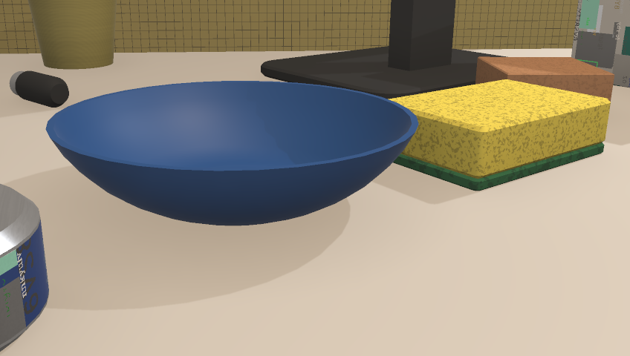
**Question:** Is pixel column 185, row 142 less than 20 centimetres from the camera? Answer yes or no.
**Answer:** no

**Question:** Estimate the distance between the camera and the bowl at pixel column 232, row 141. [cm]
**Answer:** 37.9 centimetres

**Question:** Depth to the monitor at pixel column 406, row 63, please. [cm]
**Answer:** 59.7 centimetres

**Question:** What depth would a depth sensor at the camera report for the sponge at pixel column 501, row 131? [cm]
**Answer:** 33.9 centimetres

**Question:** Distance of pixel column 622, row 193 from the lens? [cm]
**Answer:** 34.1 centimetres

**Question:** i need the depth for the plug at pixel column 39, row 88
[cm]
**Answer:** 48.4 centimetres

